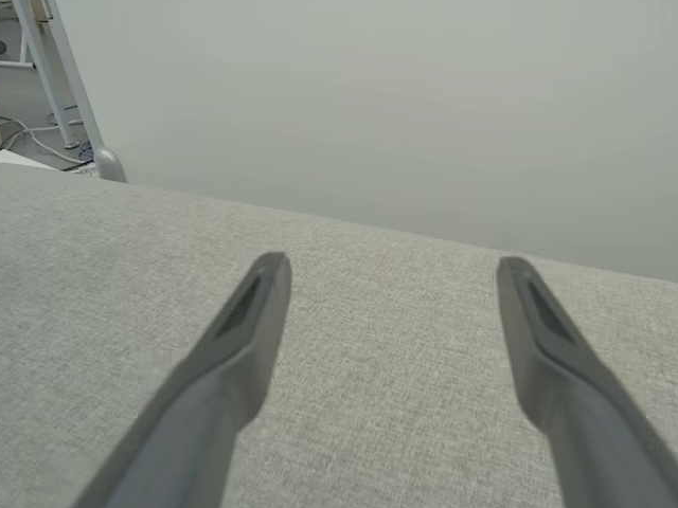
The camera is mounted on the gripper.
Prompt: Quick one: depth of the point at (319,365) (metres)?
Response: 0.224 m.

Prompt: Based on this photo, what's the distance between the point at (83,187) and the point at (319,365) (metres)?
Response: 0.283 m.

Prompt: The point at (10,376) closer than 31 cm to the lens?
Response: Yes.

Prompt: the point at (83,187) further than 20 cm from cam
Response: Yes.

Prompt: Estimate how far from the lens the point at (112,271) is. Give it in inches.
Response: 11.5 in.

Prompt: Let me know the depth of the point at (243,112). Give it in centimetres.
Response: 59.2 cm.

